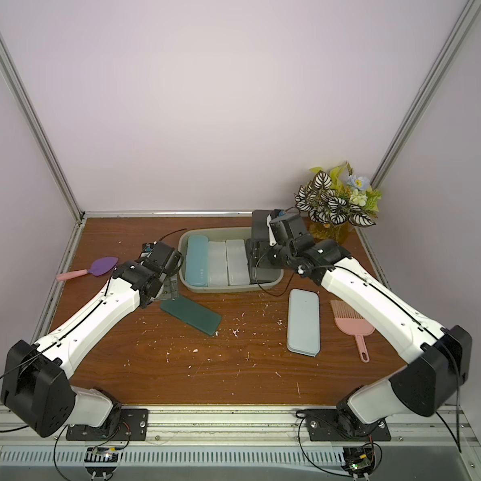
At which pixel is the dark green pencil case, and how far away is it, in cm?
(197, 315), 93.5 cm
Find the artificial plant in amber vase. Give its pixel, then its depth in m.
(333, 201), 0.893 m
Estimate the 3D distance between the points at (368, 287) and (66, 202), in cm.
108.8
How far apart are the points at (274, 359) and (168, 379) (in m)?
0.31
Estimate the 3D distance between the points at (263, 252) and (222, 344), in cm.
33.7
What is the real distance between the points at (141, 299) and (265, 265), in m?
0.32
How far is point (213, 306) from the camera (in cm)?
96.9
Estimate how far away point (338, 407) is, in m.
0.69
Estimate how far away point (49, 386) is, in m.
0.40
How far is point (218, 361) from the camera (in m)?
0.86
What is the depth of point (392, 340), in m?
0.46
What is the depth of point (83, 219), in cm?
125.9
